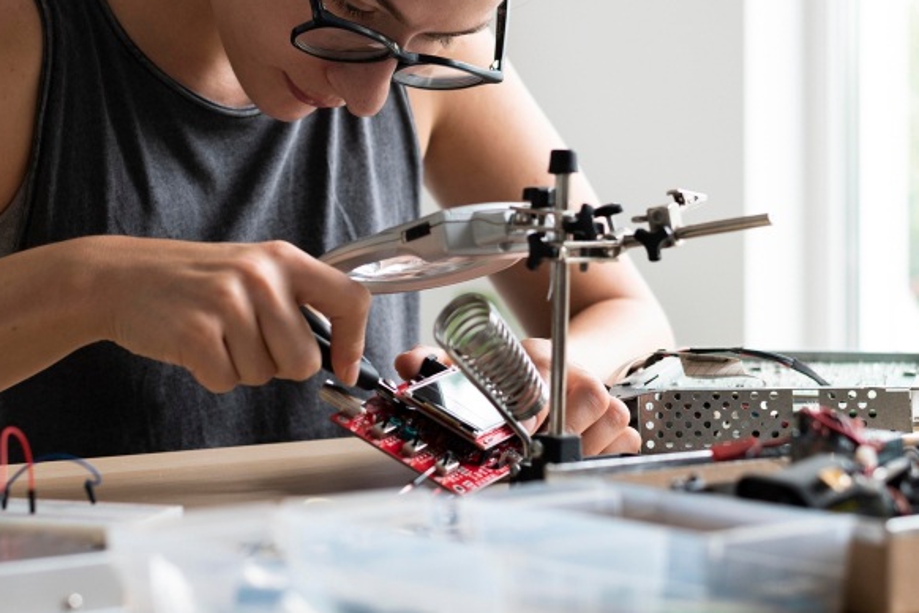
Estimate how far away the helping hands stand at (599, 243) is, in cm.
96.8
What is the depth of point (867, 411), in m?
1.138
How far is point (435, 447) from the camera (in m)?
1.044
